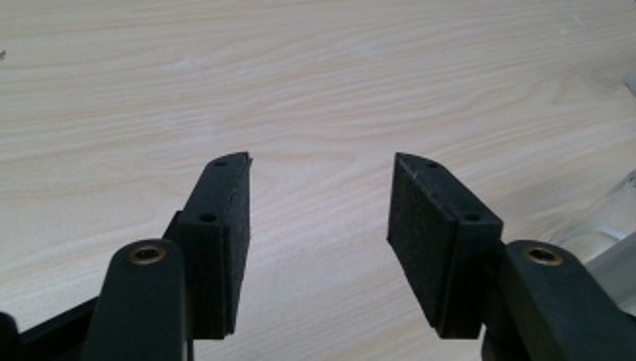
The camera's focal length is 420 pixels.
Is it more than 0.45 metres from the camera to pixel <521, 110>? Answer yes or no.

no

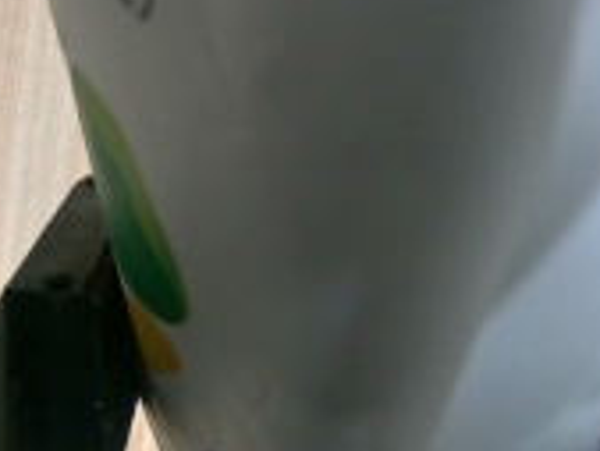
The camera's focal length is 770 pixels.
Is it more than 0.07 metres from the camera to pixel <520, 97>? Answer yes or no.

no

